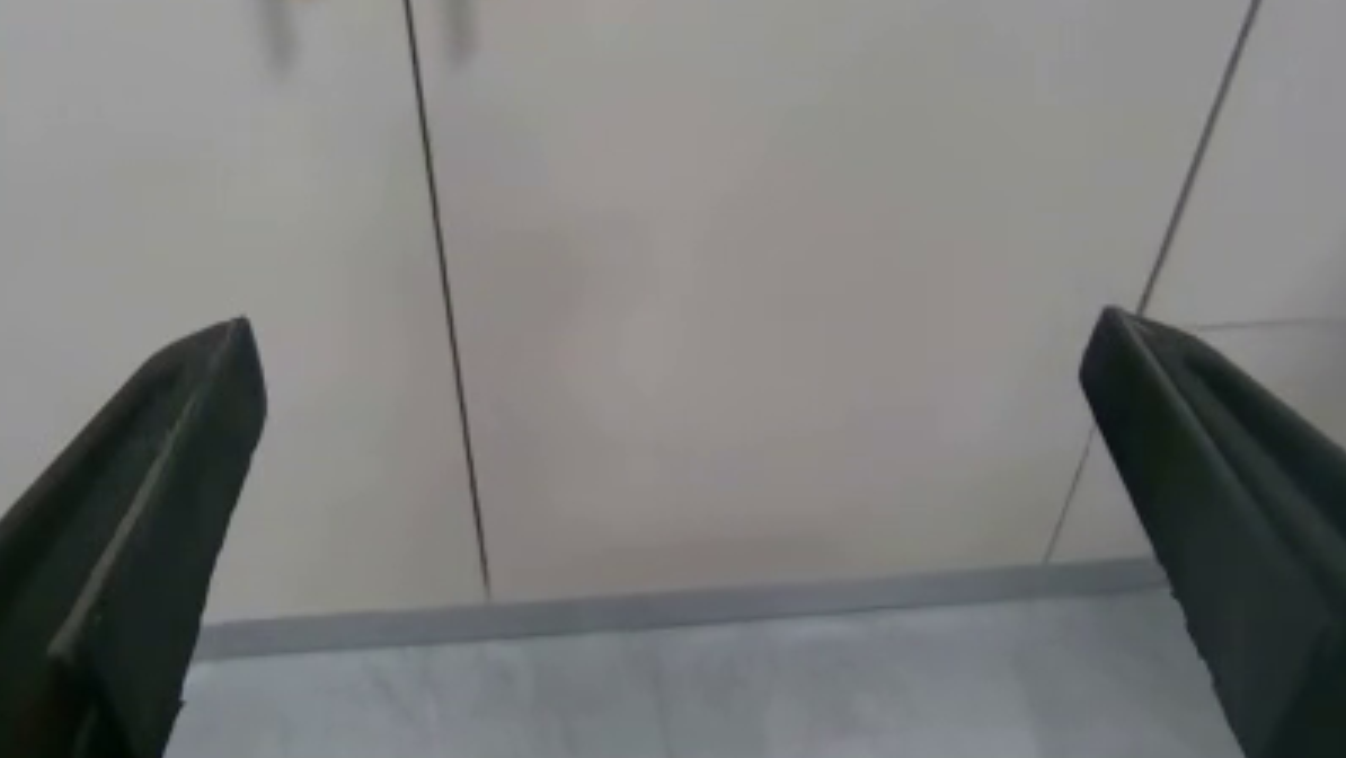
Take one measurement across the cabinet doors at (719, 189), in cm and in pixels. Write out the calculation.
Actual span ≈ 41.2 cm
Endpoints: (444, 189), (1181, 189)
Apparent span = 1181 - 444 = 737 px
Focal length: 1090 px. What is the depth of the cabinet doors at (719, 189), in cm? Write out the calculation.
Depth = focal length × actual span / apparent span = 1090 × 41.2 / 737 = 60.9 cm
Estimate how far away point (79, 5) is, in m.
0.487
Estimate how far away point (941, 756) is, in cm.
84.8
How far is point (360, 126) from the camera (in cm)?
54.3
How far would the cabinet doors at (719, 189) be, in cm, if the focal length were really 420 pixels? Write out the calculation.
Depth = focal length × actual span / apparent span = 420 × 41.2 / 737 = 23.5 cm
